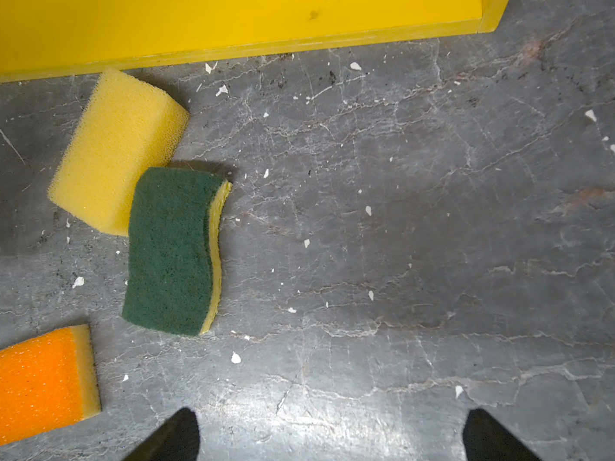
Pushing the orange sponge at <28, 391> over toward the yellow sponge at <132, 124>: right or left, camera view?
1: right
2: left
1
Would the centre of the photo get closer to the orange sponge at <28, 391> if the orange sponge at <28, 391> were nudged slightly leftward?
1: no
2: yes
1
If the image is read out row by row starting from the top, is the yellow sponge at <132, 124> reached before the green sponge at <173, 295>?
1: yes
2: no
1
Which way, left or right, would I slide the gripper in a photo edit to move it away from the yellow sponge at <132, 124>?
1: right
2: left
1
